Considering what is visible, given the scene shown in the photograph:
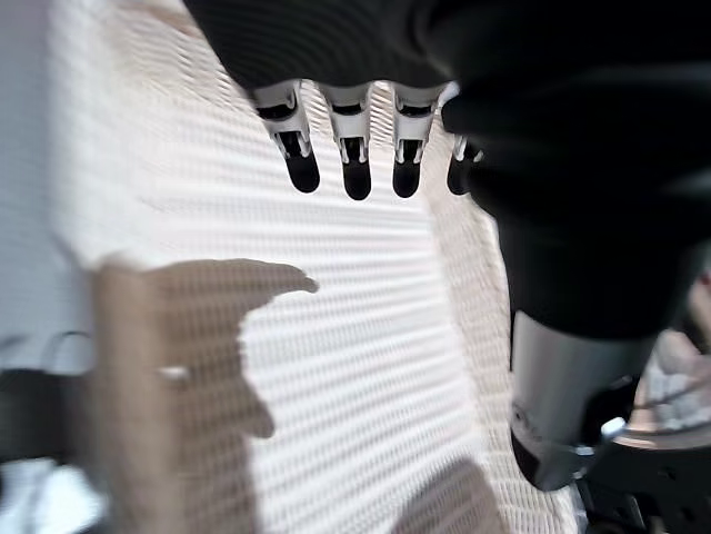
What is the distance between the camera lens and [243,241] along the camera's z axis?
26.7 centimetres

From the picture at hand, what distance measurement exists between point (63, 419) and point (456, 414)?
1.011 ft

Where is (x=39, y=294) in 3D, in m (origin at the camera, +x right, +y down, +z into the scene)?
(-0.179, 0.004, 0.191)

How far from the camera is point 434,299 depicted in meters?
0.376

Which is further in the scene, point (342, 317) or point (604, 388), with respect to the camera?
point (342, 317)

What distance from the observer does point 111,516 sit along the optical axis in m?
0.182

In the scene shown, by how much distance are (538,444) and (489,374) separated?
30.5 cm

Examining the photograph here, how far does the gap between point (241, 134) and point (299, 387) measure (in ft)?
0.686

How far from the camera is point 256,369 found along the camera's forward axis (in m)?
0.250

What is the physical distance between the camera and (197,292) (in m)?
0.240

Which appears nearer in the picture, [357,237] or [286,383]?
[286,383]

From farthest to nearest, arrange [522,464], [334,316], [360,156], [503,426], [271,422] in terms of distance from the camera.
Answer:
[503,426]
[334,316]
[271,422]
[360,156]
[522,464]

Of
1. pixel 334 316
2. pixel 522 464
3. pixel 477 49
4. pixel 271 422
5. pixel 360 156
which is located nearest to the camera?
pixel 477 49

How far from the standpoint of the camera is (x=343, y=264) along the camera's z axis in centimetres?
31.8

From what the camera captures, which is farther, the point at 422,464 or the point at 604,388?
the point at 422,464

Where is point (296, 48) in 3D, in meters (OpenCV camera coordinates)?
(-0.014, -0.048, 0.071)

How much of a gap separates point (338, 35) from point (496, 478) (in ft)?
1.338

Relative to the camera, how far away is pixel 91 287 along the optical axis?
0.675ft

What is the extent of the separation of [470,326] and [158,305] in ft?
0.962

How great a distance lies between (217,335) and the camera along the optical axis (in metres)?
0.241

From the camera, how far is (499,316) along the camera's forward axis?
360 mm

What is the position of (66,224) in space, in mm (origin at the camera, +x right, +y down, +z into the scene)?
(-177, -37, 206)

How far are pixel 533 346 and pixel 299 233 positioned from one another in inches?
9.94
